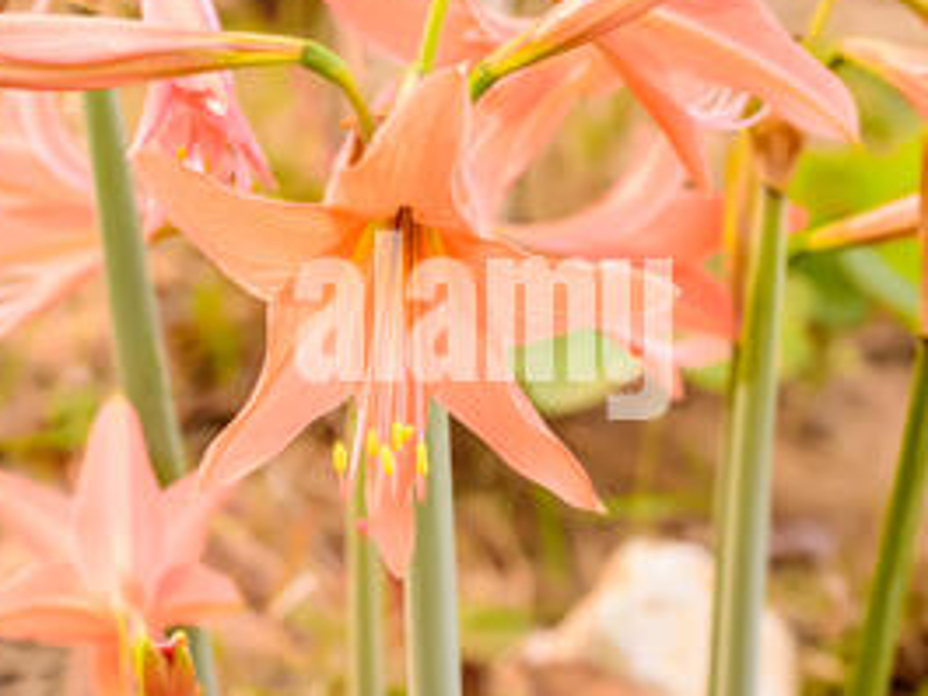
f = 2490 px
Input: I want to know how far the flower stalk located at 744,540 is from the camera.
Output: 0.582 m
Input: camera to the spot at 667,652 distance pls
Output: 0.858 m
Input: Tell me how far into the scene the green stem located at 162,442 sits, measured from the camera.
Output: 0.569 m
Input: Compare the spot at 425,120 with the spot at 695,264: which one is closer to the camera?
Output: the spot at 425,120
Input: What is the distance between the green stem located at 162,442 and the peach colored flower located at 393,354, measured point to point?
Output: 0.109 m
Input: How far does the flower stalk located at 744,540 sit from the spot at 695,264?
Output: 0.068 m
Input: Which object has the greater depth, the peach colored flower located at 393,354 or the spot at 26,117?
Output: the spot at 26,117
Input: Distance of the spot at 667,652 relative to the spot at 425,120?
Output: 0.452 m
